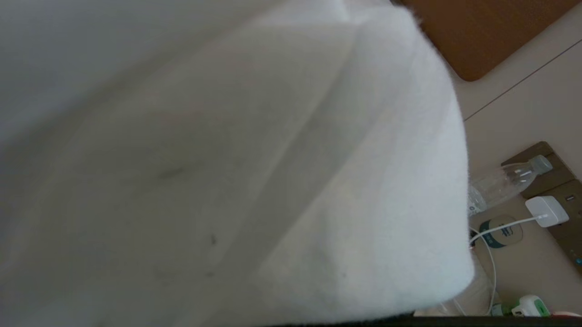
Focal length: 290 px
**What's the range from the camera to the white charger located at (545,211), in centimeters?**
62.2 centimeters.

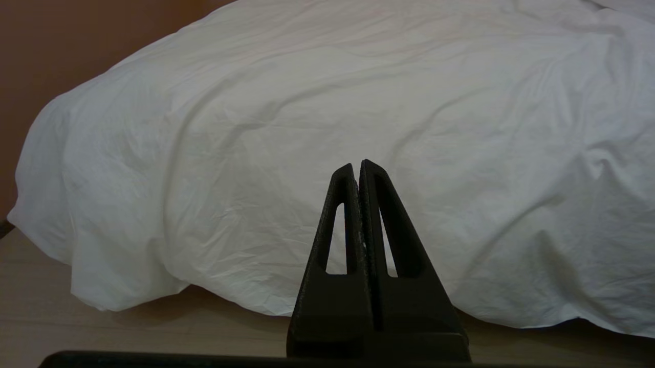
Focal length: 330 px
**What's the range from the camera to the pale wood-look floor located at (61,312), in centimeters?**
90.6 centimeters.

